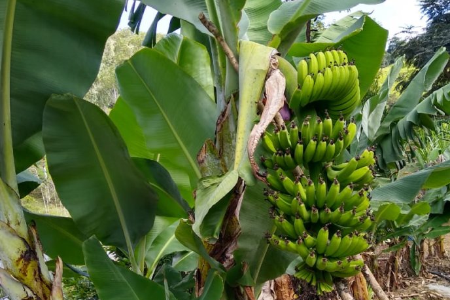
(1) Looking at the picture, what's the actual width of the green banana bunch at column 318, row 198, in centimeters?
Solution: Maybe 37.2 cm.
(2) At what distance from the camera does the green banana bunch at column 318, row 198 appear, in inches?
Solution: About 74.7 in from the camera.
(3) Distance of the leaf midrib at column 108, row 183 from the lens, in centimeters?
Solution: I'd estimate 234.1 cm.
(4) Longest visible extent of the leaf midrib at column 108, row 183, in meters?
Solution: It comes to about 0.807 m.
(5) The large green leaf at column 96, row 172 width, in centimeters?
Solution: Roughly 37.1 cm.
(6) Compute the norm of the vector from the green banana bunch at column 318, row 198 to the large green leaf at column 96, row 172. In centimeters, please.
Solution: 108.6 cm or so.
